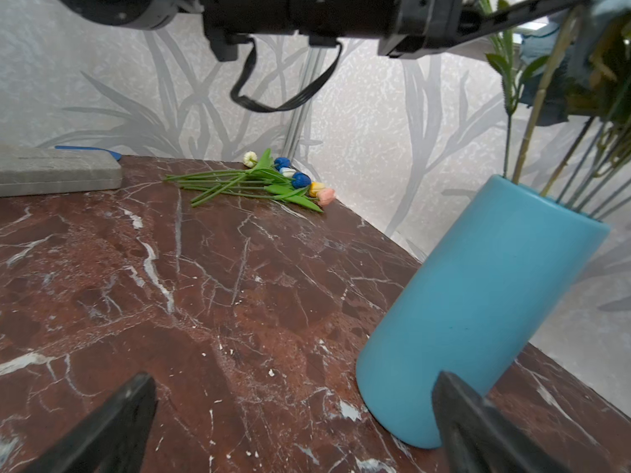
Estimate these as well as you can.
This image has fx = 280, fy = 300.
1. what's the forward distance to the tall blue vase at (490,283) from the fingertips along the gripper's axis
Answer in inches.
Approx. 3.5 in
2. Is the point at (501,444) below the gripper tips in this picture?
Yes
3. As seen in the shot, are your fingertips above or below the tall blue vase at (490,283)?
Below
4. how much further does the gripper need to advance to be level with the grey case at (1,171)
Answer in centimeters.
Approx. 26.8 cm
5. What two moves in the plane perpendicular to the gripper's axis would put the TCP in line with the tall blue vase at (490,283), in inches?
Right by 5.4 in, then down by 1.2 in
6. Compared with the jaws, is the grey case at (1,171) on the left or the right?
Left
